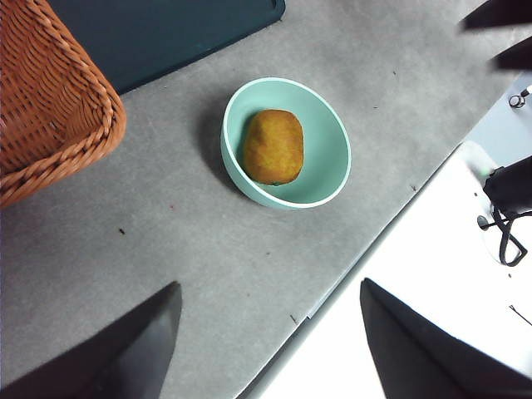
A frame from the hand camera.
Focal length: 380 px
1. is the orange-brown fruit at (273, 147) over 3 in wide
no
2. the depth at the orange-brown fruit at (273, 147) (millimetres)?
It's about 322 mm away.
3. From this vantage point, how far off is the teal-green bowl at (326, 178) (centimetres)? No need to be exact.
Estimated at 34 cm.
